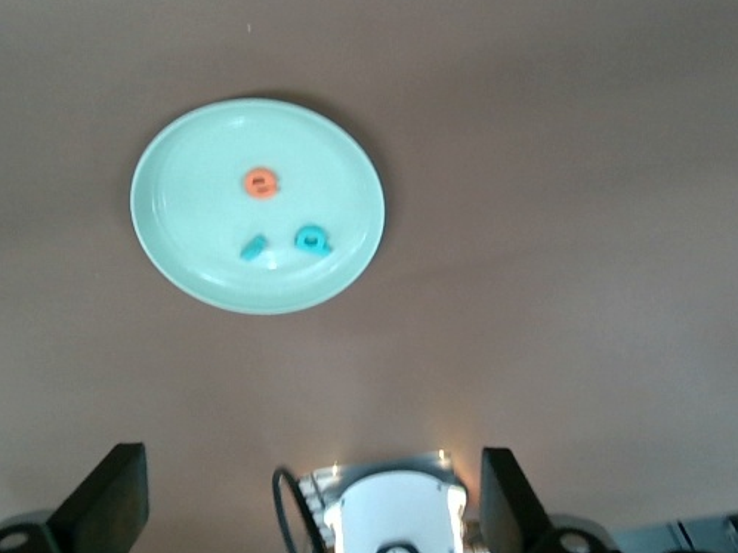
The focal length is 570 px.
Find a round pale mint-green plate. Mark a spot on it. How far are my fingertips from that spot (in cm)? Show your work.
Where the fingertips would meet: pixel (319, 460), depth ≈ 16.4 cm
Round pale mint-green plate: pixel (197, 219), depth ≈ 47.1 cm
Ahead = object depth − fingertip depth = 47.1 − 16.4 = 30.7 cm
Right of the fingertips ≈ -12.0 cm
Down from the fingertips ≈ -8.7 cm
Straight-line distance = √(ahead² + right² + down²) = √(30.7² + (-12.0)² + (-8.7)²) = 34.1 cm
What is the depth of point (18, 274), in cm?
50.4
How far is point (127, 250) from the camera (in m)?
0.496
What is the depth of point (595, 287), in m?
0.543
